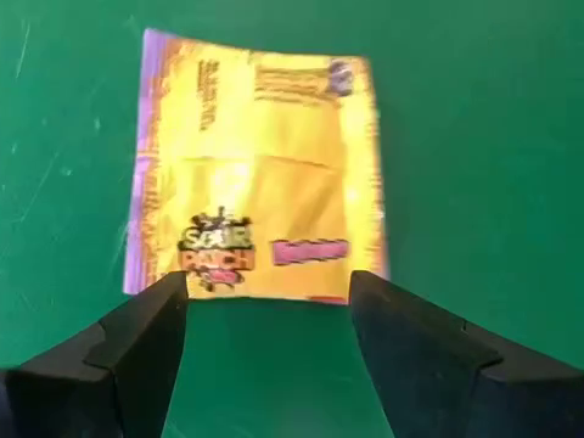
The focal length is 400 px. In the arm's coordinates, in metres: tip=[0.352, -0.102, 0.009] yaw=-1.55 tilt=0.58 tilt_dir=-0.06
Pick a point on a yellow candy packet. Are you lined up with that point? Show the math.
Yellow candy packet: at (257, 206)
Going straight down, the gripper lands at: (269, 292)
Gap right in the image: about -0.003 m
Gap up in the image: about 0.026 m
Image right, in the arm's axes = (cos(yaw), sin(yaw)) = (cos(-1.55), sin(-1.55)) = (0.021, -1.000)
Image up, in the arm's axes = (-sin(yaw), cos(yaw)) = (1.000, 0.021)
Move = gap right * image right + gap up * image up = -0.003 * (0.021, -1.000) + 0.026 * (1.000, 0.021) = (0.026, 0.004) m
New position = tip + move = (0.352, -0.102) + (0.026, 0.004) = (0.378, -0.098) m
Distance to move = sqrt(0.026^2 + 0.004^2) = 0.026 m
Lined up (within 0.02 m)? 0.026 >= 0.02, so no
